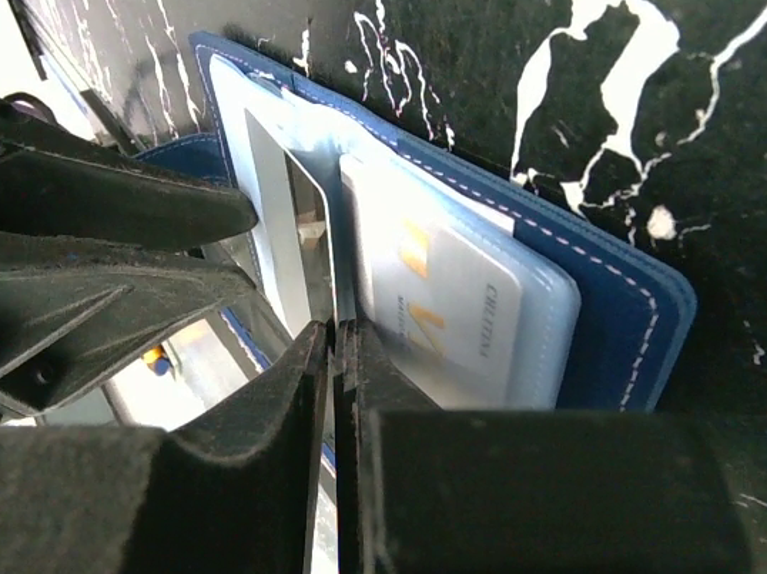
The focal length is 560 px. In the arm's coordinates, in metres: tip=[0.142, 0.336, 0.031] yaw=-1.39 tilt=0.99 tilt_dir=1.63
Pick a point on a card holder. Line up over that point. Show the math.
Card holder: pixel (637, 311)
Where the gripper would land: (362, 314)
Gap right in the picture ≈ 0.060 m
Gap up in the picture ≈ 0.056 m
Picture right, in the arm's axes = (cos(yaw), sin(yaw)) = (cos(-1.39), sin(-1.39)) = (0.180, -0.984)
Picture up, in the arm's axes = (-sin(yaw), cos(yaw)) = (0.984, 0.180)
Move = gap right · picture right + gap up · picture up = 0.060 · (0.180, -0.984) + 0.056 · (0.984, 0.180) = (0.066, -0.049) m
Goal = tip + move = (0.142, 0.336) + (0.066, -0.049) = (0.208, 0.287) m
Length of the move = √(0.066² + (-0.049)²) = 0.082 m
Lined up to begin with (within 0.02 m)? 0.082 ≥ 0.02, so no
